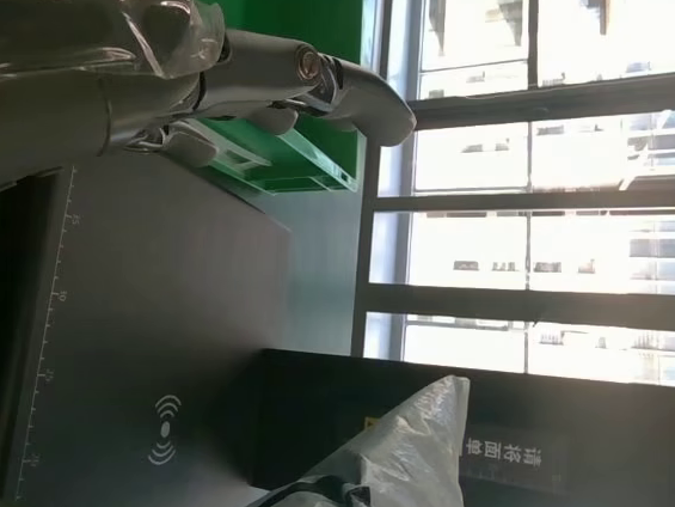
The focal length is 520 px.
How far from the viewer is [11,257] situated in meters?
0.279

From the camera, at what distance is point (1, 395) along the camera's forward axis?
262 millimetres

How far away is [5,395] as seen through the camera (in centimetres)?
26.2

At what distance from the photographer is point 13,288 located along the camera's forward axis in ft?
0.902

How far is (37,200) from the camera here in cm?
28.6
